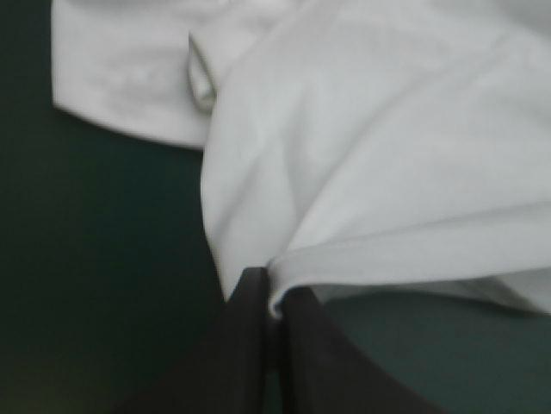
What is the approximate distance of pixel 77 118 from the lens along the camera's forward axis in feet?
0.856

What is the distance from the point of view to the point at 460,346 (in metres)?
0.217

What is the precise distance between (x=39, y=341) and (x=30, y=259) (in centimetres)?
4.3

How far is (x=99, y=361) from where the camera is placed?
210 millimetres

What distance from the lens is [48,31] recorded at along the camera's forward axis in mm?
285

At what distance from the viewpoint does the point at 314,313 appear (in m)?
0.090

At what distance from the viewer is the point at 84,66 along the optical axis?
264mm

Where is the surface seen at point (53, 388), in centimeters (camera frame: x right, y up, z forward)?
(-10.4, -9.6, 20.4)

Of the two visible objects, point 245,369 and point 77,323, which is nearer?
point 245,369

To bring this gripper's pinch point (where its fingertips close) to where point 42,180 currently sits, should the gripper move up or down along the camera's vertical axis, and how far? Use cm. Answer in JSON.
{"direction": "up", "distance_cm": 3.4}

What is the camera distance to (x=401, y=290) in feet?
0.743

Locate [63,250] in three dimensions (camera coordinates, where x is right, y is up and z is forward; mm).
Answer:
(-112, -35, 231)

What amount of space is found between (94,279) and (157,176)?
6.5cm

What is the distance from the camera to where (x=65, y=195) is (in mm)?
243

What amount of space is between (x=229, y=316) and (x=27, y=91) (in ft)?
0.803

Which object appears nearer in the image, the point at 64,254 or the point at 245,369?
the point at 245,369

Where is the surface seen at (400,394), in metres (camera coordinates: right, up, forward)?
(0.019, -0.030, 0.063)

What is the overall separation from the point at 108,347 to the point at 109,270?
3.8 cm

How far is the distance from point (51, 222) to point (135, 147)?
6.2 centimetres

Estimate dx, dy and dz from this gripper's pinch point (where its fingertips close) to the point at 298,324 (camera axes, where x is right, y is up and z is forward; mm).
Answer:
(4, 4, -34)

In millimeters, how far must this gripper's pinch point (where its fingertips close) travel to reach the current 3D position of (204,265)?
115

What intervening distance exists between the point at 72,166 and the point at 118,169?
0.026 metres

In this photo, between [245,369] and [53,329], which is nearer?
[245,369]

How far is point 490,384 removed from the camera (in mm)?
212

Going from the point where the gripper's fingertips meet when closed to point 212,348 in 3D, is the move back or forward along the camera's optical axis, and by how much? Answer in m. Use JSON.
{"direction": "back", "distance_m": 0.043}
